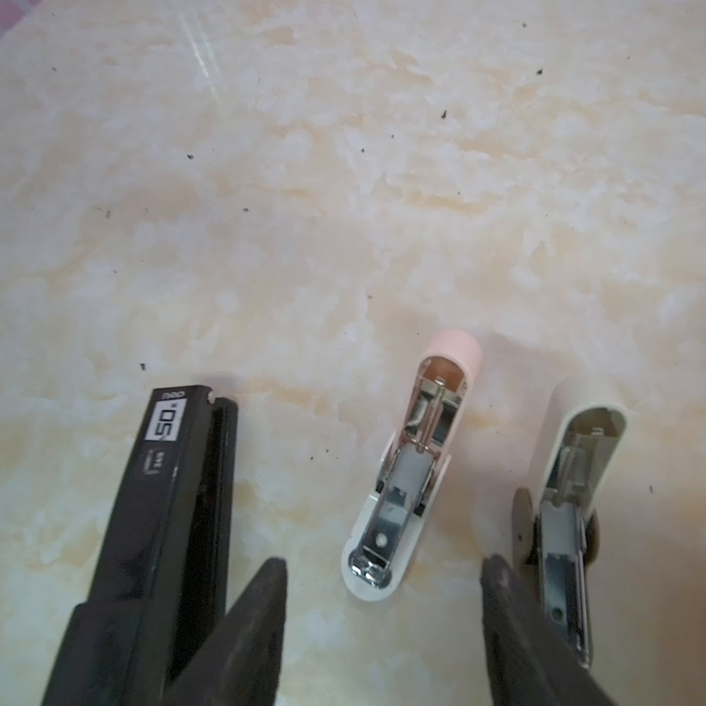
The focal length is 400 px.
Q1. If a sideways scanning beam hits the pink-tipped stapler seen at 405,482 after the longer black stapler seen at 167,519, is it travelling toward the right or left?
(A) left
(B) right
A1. (B)

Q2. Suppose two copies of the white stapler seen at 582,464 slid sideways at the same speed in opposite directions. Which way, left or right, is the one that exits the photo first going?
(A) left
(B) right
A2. (B)

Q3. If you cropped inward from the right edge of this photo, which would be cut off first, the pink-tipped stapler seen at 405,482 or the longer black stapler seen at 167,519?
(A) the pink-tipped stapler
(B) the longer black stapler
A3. (A)

